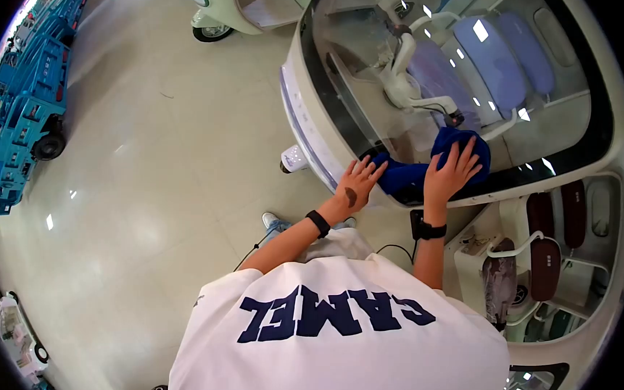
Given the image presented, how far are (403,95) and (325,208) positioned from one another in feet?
1.736

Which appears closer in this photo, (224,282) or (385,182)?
(224,282)

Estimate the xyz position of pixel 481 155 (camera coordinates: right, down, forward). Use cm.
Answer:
(33.3, -7.5, 33.7)

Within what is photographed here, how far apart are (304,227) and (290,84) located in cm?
55.7

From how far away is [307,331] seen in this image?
21.0 centimetres

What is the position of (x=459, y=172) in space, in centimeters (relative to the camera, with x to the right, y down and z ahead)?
(29.5, -4.4, 37.0)

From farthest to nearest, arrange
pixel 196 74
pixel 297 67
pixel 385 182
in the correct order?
1. pixel 196 74
2. pixel 297 67
3. pixel 385 182

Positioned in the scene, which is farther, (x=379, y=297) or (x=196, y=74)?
(x=196, y=74)

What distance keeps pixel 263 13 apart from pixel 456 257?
230.8 cm

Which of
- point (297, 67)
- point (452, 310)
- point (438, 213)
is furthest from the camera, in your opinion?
point (297, 67)

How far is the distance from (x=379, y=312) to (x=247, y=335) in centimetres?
16.8

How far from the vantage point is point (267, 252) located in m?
0.450

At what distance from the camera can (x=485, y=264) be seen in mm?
1080

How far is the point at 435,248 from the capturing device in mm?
422

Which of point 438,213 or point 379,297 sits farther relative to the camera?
point 438,213

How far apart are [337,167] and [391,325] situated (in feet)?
1.951

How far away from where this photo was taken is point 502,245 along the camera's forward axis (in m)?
1.066

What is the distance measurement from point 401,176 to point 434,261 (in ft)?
0.726

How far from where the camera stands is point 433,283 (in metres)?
0.431

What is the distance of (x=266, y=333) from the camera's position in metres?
0.223

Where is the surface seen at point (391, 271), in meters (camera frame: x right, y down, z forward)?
(0.146, 0.140, 0.375)

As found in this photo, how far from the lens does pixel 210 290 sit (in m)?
0.368

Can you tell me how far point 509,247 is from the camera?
102.3cm
